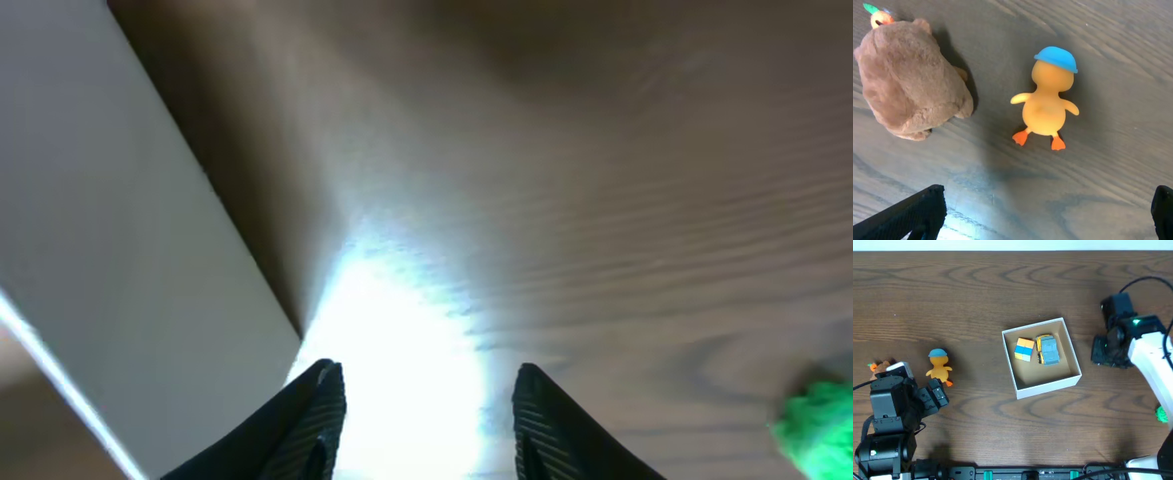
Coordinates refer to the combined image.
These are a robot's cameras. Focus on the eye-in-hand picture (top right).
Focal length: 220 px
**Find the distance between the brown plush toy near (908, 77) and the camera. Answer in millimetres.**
Approximately 173 millimetres.

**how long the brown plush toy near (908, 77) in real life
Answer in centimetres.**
close to 12.7 centimetres

